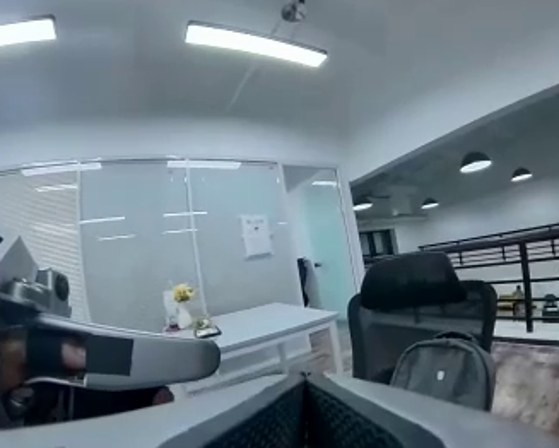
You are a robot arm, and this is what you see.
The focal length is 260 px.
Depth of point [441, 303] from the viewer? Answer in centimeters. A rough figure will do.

73 cm

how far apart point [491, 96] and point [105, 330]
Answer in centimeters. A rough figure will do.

313 cm

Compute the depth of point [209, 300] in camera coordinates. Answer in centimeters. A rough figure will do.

269 cm

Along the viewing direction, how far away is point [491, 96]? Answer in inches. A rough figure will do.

77 in

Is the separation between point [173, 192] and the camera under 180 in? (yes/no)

Yes

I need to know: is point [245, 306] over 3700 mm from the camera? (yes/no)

No

